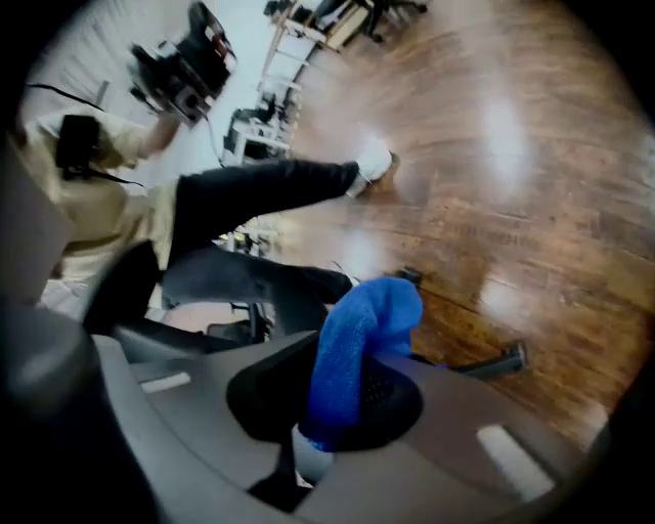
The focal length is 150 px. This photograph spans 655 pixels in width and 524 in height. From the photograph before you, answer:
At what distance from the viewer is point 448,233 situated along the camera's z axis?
41.1cm

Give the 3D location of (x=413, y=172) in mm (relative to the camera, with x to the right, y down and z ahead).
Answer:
(325, -329, 503)

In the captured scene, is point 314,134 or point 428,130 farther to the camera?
point 314,134

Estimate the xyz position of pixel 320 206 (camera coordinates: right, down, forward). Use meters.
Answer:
(-0.064, -0.408, 1.172)

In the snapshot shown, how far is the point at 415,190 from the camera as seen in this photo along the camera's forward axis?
1.665 feet

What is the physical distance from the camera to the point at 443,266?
0.426m

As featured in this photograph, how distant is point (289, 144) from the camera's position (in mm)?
2128

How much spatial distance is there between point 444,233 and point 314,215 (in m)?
1.021

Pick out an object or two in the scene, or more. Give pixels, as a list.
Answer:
- blue cloth (361, 333)

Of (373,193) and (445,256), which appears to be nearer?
(445,256)

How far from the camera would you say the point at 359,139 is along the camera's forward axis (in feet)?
2.485

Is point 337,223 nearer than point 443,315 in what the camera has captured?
No

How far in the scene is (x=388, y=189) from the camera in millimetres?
617

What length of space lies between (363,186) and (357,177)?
6.3 centimetres

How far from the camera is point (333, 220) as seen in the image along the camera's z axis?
1.015 metres

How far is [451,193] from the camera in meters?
0.393

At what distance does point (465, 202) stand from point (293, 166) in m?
0.574

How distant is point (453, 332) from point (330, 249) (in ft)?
2.712
